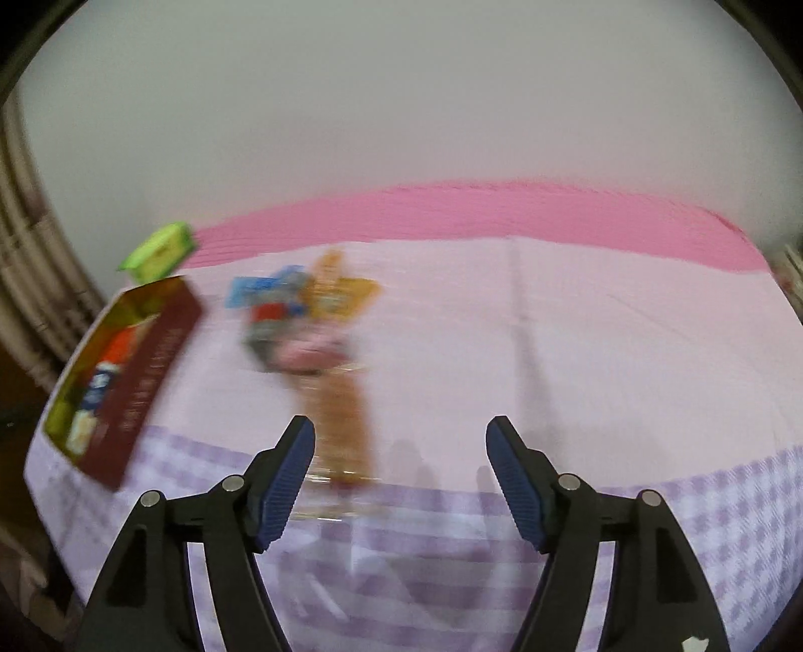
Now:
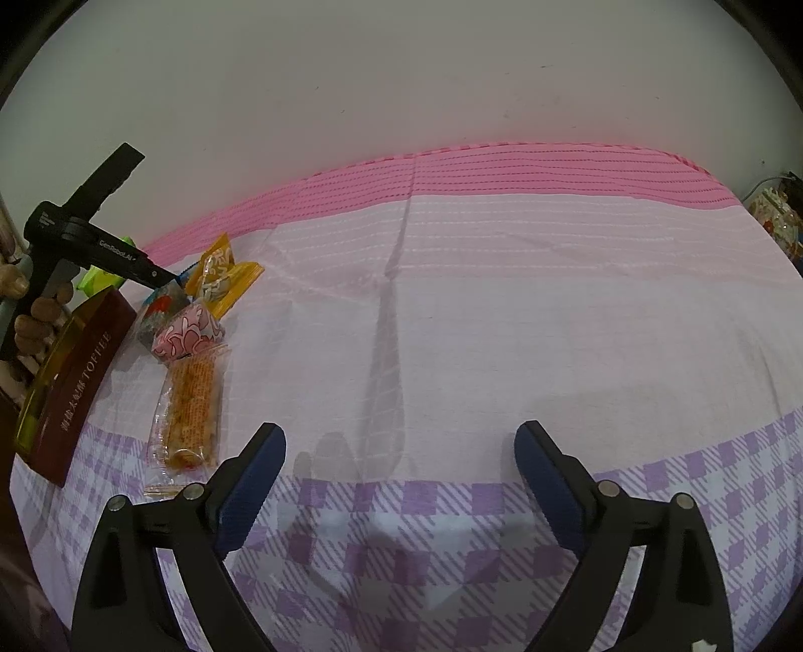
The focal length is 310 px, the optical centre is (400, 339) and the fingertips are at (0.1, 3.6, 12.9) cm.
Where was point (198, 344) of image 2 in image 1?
[330, 360]
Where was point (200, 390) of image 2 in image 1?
[351, 410]
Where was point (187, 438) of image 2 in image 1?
[348, 459]
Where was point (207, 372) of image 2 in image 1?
[351, 392]
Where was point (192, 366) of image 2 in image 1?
[329, 383]
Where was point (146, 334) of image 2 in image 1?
[256, 342]
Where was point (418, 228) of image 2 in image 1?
[529, 273]
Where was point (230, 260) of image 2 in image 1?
[345, 273]
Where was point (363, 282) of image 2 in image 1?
[495, 318]
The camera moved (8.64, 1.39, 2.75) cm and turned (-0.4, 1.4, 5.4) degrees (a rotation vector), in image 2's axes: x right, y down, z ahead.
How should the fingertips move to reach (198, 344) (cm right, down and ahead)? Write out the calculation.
Match in image 1: (330, 360)
Lens distortion: too large to triangulate
Depth ~ 17.6 cm
Right of the camera ~ -13.6 cm
Down from the camera ~ 0.3 cm
Offset = (right, down, depth) - fingertips = (-13.6, 0.3, 17.6) - (0.1, 3.6, 12.9) = (-13.7, -3.3, 4.7) cm
Would the fingertips close on that exact spot? no
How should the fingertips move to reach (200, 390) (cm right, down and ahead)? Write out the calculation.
Match in image 1: (351, 410)
Lens distortion: too large to triangulate
Depth ~ 15.0 cm
Right of the camera ~ -11.5 cm
Down from the camera ~ 2.9 cm
Offset = (right, down, depth) - fingertips = (-11.5, 2.9, 15.0) - (0.1, 3.6, 12.9) = (-11.6, -0.7, 2.1) cm
Would the fingertips close on that exact spot? no
